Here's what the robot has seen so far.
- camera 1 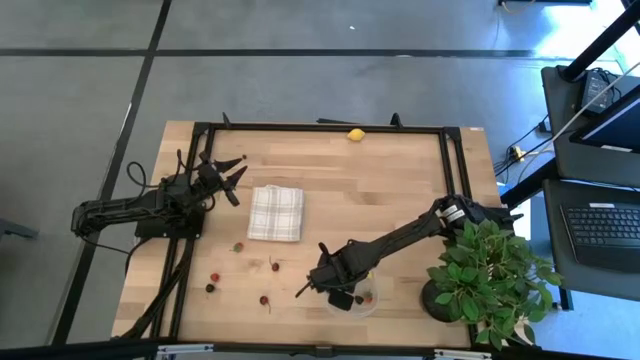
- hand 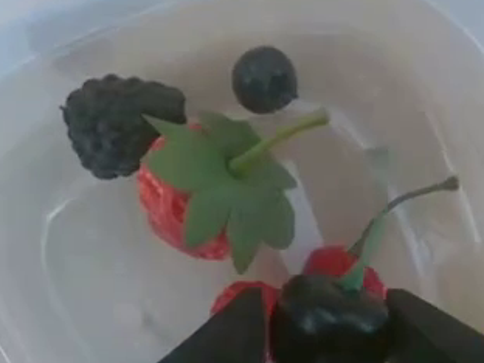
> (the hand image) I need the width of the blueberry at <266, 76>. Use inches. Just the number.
0.6
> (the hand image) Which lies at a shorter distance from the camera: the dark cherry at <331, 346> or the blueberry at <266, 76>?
dark cherry
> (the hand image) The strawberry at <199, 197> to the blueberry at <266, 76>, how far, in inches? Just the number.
1.3
